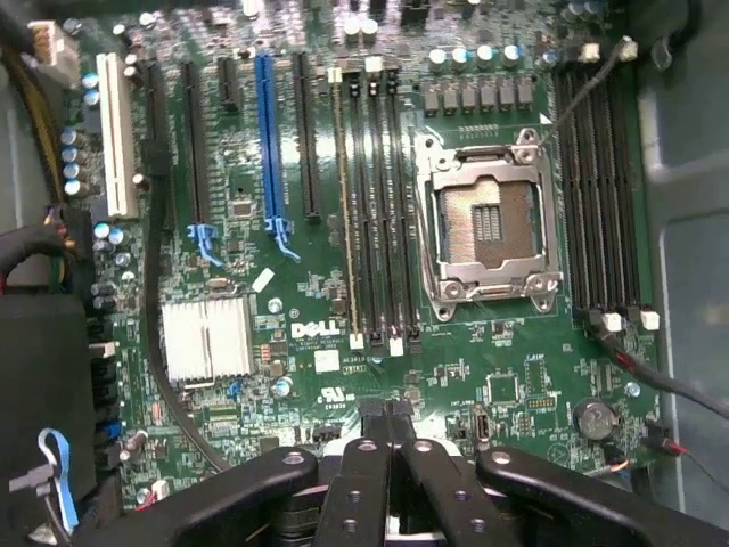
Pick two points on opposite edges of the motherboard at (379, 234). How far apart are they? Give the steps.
Actual size: about 31.2 cm
Endpoints: (96, 256), (644, 215)
Size in the image = sqrt((644 - 96)^2 + (256 - 215)^2) = 550 px
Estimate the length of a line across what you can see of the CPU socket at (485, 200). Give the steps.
Actual size: about 8.5 cm
Endpoints: (481, 147), (493, 299)
Size in the image = sqrt((493 - 481)^2 + (299 - 147)^2) = 152 px
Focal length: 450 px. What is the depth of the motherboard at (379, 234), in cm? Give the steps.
Distance = focal length * actual size / size in the image = 450 * 31.2 / 550 = 25.5 cm
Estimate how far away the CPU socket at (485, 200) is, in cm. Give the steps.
Distance = focal length * actual size / size in the image = 450 * 8.5 / 152 = 25.2 cm
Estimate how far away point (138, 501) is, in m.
0.250
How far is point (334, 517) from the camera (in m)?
0.077
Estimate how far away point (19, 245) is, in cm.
18.5
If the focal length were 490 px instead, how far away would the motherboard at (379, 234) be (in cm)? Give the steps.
Distance = focal length * actual size / size in the image = 490 * 31.2 / 550 = 27.8 cm
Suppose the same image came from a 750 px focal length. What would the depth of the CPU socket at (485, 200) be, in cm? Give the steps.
Distance = focal length * actual size / size in the image = 750 * 8.5 / 152 = 41.9 cm
